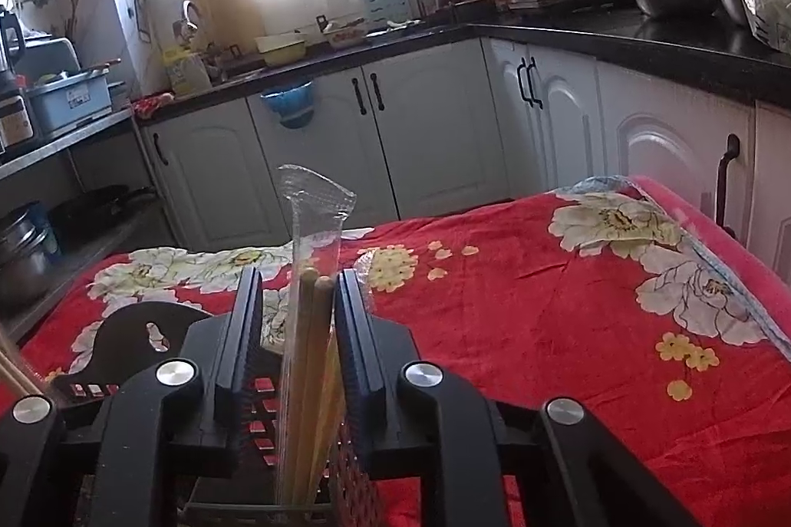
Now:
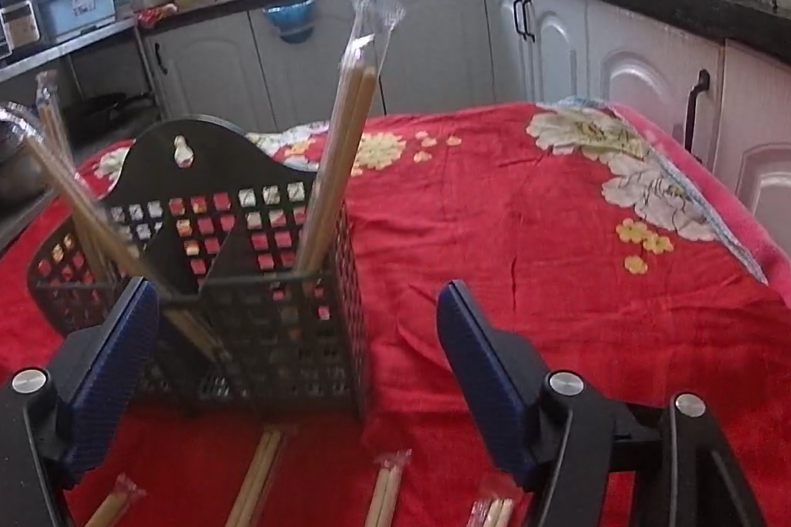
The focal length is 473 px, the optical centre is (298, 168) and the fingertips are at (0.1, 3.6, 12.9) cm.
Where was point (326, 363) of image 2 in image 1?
out of view
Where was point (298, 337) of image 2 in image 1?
out of view
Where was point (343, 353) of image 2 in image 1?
out of view
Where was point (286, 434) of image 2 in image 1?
out of view
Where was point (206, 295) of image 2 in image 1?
[194, 515]
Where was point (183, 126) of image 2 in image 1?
[154, 312]
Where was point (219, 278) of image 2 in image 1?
[206, 503]
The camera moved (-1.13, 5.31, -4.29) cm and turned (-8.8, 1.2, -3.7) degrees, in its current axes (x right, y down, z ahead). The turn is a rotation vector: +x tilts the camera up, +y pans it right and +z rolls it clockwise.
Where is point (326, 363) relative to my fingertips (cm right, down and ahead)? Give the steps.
Same point in image 1: out of view, so can't triangulate
Depth ≈ 21.9 cm
Right of the camera ≈ 1.4 cm
Down from the camera ≈ 9.7 cm
Offset = (right, down, depth) - fingertips = (1.4, 9.7, 21.9) - (0.1, 3.6, 12.9) = (1.3, 6.1, 9.0) cm
Between the fingers? no
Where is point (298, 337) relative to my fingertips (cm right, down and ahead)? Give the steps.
Same point in image 1: out of view, so can't triangulate
Depth ≈ 21.3 cm
Right of the camera ≈ 0.0 cm
Down from the camera ≈ 8.0 cm
Offset = (right, down, depth) - fingertips = (0.0, 8.0, 21.3) - (0.1, 3.6, 12.9) = (-0.1, 4.4, 8.4) cm
Between the fingers? no
